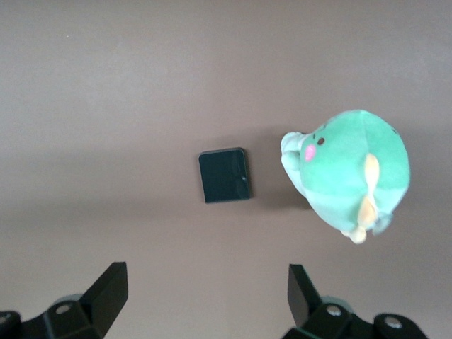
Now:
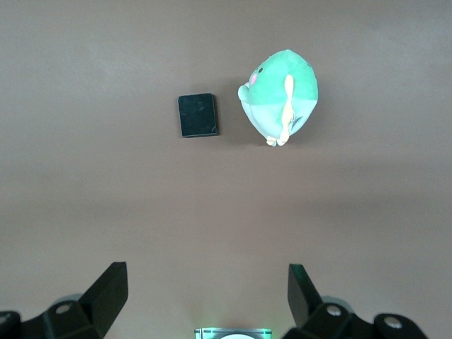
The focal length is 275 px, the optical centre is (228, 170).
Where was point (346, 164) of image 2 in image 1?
[421, 231]
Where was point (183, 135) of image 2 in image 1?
[207, 201]
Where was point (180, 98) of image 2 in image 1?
[201, 155]
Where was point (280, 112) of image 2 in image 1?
[356, 208]
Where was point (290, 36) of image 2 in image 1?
[346, 70]
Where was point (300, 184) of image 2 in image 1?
[358, 256]
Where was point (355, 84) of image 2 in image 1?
[436, 129]
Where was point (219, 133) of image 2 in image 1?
[252, 196]
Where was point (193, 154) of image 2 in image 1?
[219, 221]
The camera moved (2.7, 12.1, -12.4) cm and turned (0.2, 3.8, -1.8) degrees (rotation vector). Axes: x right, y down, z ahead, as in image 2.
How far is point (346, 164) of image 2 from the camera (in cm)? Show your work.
Same point in image 1: (421, 231)
Lens distortion: small
With the camera's turn undone = (421, 231) rotated by (-0.2, -3.8, 1.8) degrees = (393, 235)
Disparity in y = 235 − 164 = 71 px
Pixels from centre = 235 − 170 = 65 px
Depth = (focal length × move down − pixels from centre × move ahead) ÷ disparity = (275 × 12.1 − 65 × (-12.4)) ÷ 71 = (3327.5 − (-806)) ÷ 71 = 4133.5 ÷ 71 = 58.2 cm
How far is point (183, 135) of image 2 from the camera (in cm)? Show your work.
Same point in image 1: (207, 201)
Lens distortion: small
With the camera's turn undone = (207, 201) rotated by (-0.2, -3.8, 1.8) degrees = (188, 201)
Disparity in y = 201 − 135 = 66 px
Pixels from centre = 201 − 170 = 31 px
Depth = (focal length × move down − pixels from centre × move ahead) ÷ disparity = (275 × 12.1 − 31 × (-12.4)) ÷ 66 = (3327.5 − (-384.4)) ÷ 66 = 3711.9 ÷ 66 = 56.2 cm
